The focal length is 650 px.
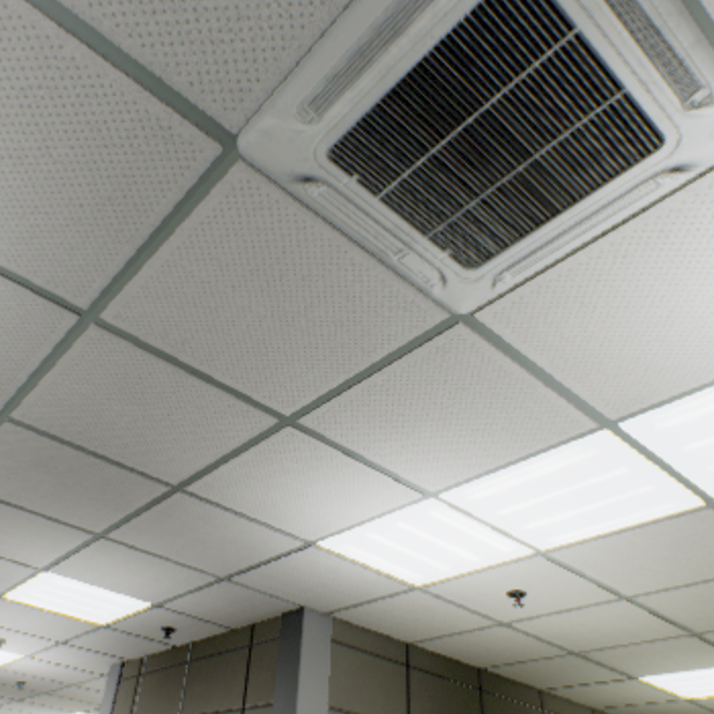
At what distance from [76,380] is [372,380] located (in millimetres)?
1309

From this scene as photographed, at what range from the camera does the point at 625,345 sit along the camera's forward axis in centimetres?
255

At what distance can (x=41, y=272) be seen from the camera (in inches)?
90.4

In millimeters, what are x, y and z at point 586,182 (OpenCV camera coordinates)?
(628, -478, 1932)

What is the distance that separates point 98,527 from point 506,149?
3433 mm

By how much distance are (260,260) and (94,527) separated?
267cm

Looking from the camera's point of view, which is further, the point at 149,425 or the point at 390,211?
the point at 149,425

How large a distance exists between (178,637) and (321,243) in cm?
512

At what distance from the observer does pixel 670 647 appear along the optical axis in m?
5.40

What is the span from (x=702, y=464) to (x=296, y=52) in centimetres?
263

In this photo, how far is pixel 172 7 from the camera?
5.30 ft

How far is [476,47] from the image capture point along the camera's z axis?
1644 millimetres

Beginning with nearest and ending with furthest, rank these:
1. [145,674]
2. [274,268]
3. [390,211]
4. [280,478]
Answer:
1. [390,211]
2. [274,268]
3. [280,478]
4. [145,674]

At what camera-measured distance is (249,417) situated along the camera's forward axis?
9.80ft

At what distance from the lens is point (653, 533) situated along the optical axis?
3776mm

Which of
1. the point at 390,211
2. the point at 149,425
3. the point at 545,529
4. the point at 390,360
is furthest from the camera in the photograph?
the point at 545,529

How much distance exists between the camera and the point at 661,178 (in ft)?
6.32

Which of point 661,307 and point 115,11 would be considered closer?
point 115,11

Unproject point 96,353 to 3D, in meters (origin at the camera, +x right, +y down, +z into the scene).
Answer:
(-1.10, -0.01, 2.65)

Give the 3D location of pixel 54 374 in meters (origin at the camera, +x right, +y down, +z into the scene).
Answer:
(-1.34, 0.08, 2.77)

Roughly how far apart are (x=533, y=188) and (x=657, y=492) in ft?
6.97

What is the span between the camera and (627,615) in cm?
485

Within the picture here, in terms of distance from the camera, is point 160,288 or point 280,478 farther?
point 280,478
